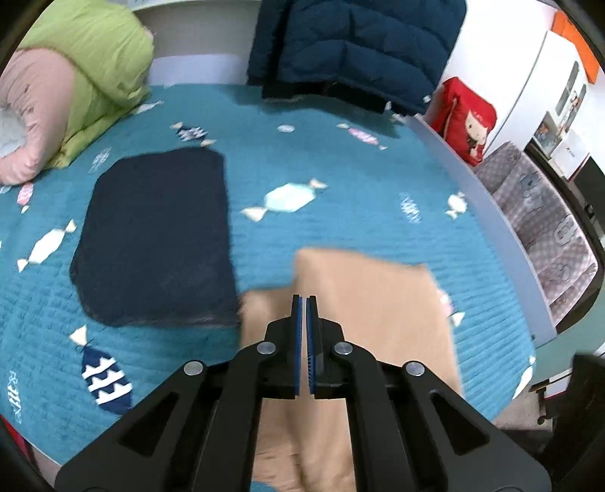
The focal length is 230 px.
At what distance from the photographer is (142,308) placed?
20.0cm

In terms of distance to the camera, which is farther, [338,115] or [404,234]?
[338,115]

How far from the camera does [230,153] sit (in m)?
0.449

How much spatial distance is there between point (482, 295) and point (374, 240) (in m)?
0.279

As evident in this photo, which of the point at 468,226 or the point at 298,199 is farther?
the point at 468,226

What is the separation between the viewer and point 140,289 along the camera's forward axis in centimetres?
21.0

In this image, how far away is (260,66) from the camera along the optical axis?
18.46 inches

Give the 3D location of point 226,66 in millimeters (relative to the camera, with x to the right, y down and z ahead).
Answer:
(-292, -680, 663)

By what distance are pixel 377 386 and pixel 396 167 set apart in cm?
62.8

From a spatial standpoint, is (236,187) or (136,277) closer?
(136,277)

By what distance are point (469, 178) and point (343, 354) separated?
748mm

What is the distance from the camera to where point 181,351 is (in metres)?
0.223

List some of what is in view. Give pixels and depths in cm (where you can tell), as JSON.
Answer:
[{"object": "folded tan garment", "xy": [378, 303]}, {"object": "folded navy garment", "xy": [159, 235], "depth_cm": 25.3}, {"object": "teal bedspread", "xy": [340, 182], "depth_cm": 47.3}]

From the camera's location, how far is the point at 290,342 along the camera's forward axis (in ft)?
0.276

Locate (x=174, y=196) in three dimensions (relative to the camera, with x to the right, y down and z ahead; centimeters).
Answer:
(-18.3, -6.8, 29.0)

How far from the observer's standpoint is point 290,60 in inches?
17.12

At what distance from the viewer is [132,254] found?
231 mm

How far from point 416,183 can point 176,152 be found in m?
0.572
